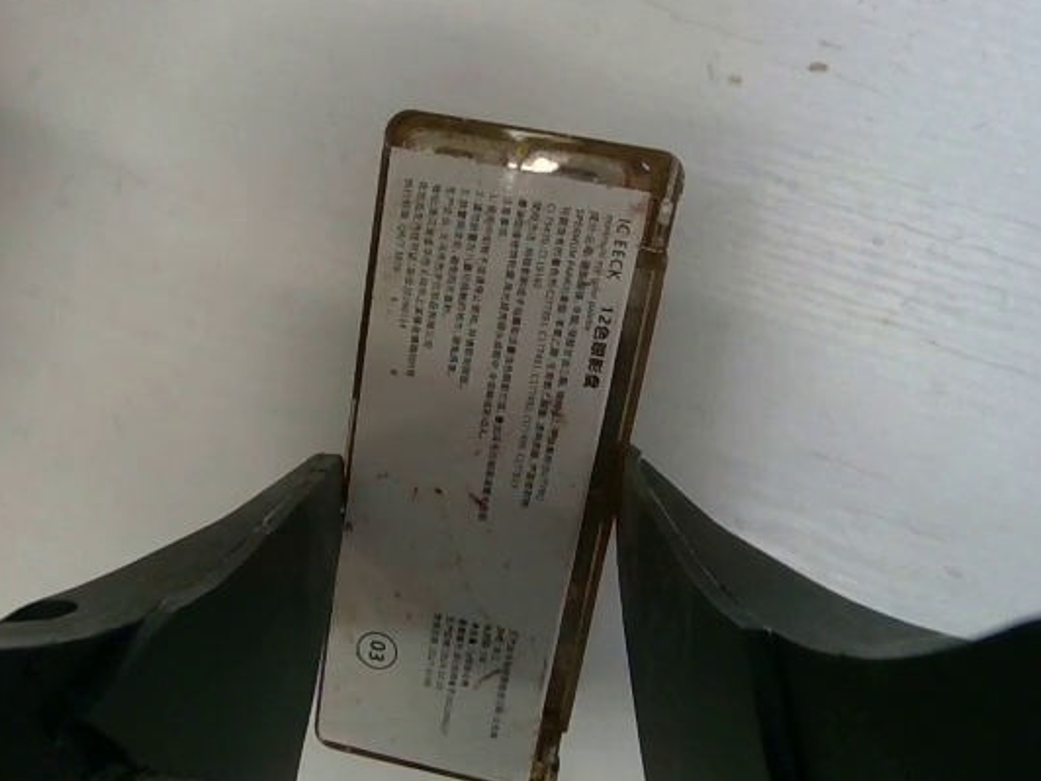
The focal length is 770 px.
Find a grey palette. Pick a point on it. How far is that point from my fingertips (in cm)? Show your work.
Where the fingertips would meet: at (480, 475), depth ≈ 14.9 cm
Grey palette: at (494, 457), depth ≈ 13.9 cm
Ahead = object depth − fingertip depth = 13.9 − 14.9 = -1.0 cm
Right of the fingertips ≈ 0.3 cm
Down from the fingertips ≈ -0.4 cm
Distance = √(ahead² + right² + down²) = √((-1.0)² + 0.3² + (-0.4)²) = 1.1 cm
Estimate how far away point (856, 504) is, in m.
0.16
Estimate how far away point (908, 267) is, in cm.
14.8
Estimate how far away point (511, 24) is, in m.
0.15
